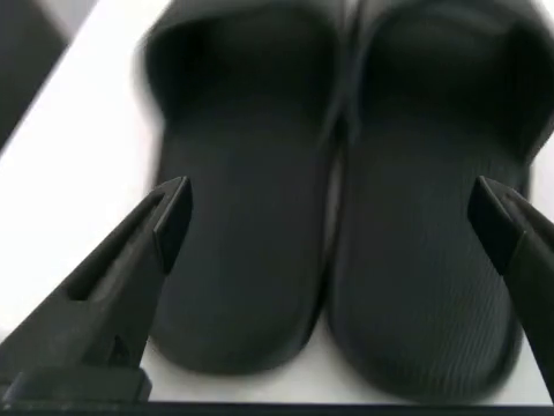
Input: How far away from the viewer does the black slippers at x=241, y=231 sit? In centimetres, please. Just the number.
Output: 20.5
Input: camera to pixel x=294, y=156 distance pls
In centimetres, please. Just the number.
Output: 22.9
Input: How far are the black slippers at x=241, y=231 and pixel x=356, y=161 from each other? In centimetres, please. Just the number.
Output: 8.1
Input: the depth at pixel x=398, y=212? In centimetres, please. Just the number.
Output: 20.4
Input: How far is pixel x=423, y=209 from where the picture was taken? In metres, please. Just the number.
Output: 0.200
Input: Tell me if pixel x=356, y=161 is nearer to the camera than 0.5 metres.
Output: yes
